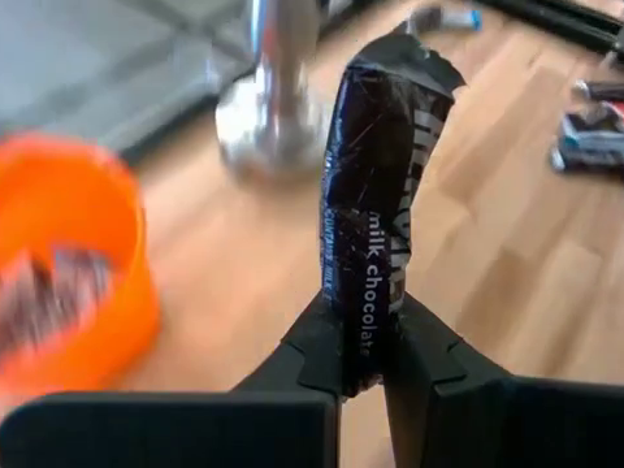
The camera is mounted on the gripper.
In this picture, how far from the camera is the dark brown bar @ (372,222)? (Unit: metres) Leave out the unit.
0.087
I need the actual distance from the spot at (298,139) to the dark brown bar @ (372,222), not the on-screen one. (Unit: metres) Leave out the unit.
0.317
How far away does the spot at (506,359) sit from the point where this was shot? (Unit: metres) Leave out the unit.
0.320
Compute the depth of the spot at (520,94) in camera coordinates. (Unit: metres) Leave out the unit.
0.515
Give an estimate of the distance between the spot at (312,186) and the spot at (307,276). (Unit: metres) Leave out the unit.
0.099
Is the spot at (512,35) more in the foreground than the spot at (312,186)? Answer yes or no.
No
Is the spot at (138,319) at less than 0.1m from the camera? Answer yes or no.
No
